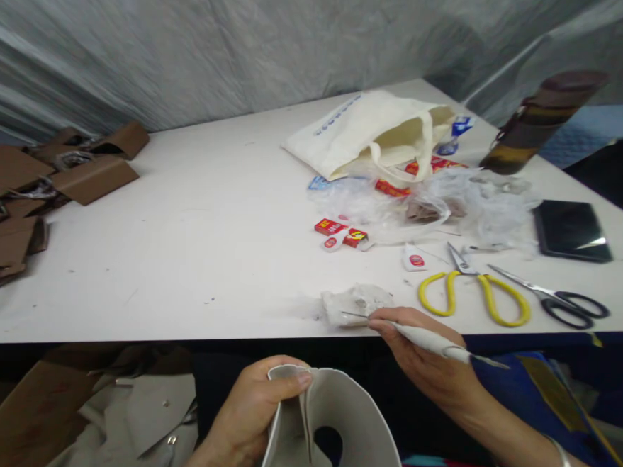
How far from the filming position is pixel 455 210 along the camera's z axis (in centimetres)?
47.1

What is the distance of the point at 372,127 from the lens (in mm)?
607

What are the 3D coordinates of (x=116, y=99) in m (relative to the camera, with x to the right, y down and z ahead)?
(-0.847, -0.777, 0.911)

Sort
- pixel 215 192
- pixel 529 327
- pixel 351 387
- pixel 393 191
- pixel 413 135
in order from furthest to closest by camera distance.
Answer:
pixel 413 135 → pixel 215 192 → pixel 393 191 → pixel 529 327 → pixel 351 387

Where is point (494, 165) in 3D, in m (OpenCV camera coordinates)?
(0.396, -0.195, 0.582)

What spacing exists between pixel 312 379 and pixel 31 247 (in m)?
0.834

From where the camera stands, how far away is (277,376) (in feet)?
0.869

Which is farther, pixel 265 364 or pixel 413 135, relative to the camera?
pixel 413 135

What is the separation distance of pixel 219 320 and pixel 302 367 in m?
0.187

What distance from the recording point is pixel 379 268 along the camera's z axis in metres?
0.424

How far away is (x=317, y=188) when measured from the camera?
1.950ft

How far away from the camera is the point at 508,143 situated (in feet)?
1.766

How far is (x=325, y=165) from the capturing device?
2.011 feet

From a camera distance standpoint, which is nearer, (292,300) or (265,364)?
(265,364)

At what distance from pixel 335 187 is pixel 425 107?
0.305 metres

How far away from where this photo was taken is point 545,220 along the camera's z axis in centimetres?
47.5

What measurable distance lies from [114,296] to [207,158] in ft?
2.186

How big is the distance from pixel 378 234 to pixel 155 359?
88.5 centimetres

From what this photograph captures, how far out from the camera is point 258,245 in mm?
493

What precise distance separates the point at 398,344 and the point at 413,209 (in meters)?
0.326

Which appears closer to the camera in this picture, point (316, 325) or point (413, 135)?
point (316, 325)

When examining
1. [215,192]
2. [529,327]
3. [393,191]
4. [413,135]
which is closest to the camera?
[529,327]

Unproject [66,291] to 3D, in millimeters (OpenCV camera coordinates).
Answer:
(-563, 175, 426)
